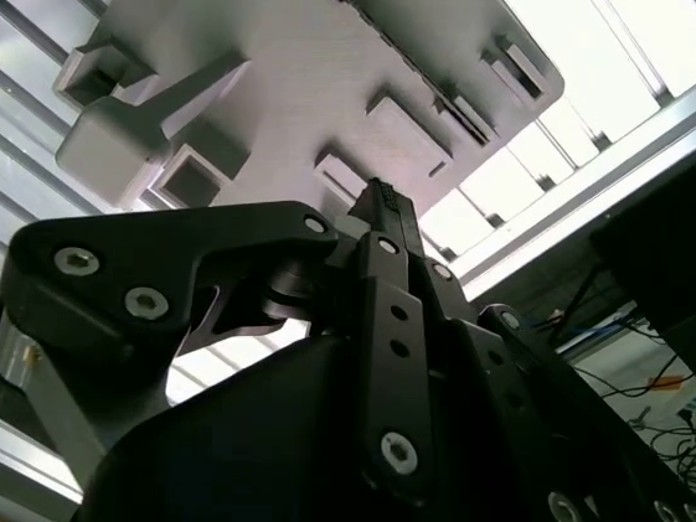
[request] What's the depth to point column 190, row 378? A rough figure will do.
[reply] About 42 cm.
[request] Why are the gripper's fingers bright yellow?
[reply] They aren't yellow; they're black.
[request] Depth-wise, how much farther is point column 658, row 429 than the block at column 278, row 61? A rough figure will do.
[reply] About 109 cm.
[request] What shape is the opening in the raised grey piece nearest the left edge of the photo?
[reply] It looks roughly square, like an open-ended box.
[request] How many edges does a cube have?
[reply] 12 edges
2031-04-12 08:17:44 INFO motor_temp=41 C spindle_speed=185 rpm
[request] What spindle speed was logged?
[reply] 185 rpm
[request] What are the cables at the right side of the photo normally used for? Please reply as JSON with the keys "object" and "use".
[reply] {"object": "cables", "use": "carrying electrical power or data between devices"}
